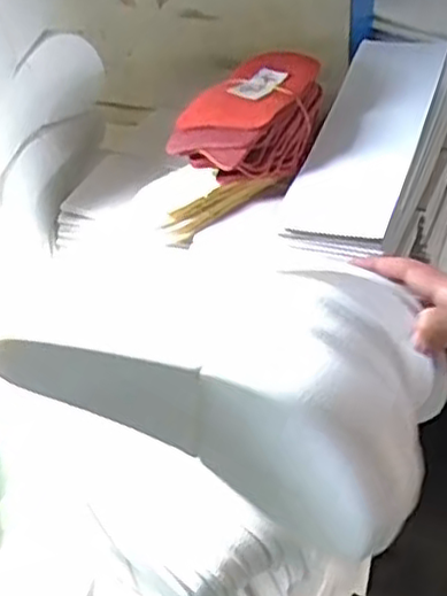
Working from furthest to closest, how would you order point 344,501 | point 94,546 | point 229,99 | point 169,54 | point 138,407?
1. point 169,54
2. point 229,99
3. point 94,546
4. point 138,407
5. point 344,501

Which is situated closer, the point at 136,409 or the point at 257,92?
the point at 136,409

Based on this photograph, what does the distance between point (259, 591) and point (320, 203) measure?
13.96 inches

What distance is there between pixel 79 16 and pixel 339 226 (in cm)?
50.2

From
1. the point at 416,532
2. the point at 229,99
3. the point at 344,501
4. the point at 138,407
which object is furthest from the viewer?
the point at 416,532

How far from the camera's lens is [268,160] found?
0.694 m

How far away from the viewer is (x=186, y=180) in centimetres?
72.8

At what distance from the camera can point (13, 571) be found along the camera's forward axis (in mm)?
654

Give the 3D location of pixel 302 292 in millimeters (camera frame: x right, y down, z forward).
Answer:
(50, -3, 482)

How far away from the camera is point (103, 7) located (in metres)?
0.998

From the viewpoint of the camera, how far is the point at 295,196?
0.712 metres

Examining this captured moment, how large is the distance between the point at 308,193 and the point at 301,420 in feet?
1.194

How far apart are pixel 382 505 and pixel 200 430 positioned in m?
0.110

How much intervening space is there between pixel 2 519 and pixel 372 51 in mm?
616

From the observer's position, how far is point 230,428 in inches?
16.58

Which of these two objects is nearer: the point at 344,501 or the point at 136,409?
the point at 344,501

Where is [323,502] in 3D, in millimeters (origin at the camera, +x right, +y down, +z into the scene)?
(54, 110, 406)

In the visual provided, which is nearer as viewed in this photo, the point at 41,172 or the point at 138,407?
the point at 138,407

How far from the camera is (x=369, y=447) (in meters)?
0.397

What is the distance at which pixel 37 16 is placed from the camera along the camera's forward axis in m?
0.778

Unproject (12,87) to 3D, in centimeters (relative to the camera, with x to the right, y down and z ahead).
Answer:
(-19.6, -19.4, 73.4)

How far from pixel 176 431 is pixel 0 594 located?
0.312 m

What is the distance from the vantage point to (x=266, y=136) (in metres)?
0.676
